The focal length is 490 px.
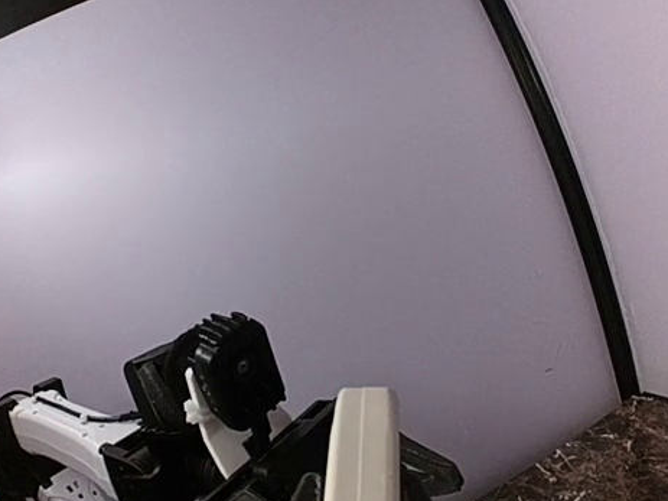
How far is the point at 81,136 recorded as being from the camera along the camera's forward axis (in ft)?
2.033

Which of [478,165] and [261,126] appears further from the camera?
[478,165]

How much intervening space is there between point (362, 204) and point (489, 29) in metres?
0.391

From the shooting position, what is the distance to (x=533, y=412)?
747mm

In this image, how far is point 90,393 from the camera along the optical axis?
23.99 inches

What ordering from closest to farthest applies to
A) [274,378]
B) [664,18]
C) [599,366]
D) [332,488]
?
[332,488] → [274,378] → [664,18] → [599,366]

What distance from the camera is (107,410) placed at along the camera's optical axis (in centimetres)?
61.3

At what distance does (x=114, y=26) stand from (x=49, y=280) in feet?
1.234

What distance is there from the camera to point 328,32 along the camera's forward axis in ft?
2.293

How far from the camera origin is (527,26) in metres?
0.736

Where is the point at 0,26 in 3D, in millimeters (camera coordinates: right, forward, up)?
(-2301, 2621, 1504)

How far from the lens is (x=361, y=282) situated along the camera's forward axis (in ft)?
2.282

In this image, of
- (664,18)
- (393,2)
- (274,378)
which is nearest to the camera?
(274,378)

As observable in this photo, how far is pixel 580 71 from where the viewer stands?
26.12 inches

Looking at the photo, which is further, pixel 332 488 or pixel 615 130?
pixel 615 130

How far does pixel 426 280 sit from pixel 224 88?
1.320ft

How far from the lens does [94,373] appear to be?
0.612 metres

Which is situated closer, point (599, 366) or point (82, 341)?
point (82, 341)

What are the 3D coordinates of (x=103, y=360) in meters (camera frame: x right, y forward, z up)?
(-0.316, 0.616, -0.149)

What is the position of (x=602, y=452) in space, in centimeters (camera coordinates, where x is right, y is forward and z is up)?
(39.9, 62.4, -30.6)

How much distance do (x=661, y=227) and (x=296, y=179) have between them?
0.542 m

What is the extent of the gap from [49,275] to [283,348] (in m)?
0.343

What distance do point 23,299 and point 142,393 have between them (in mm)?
423
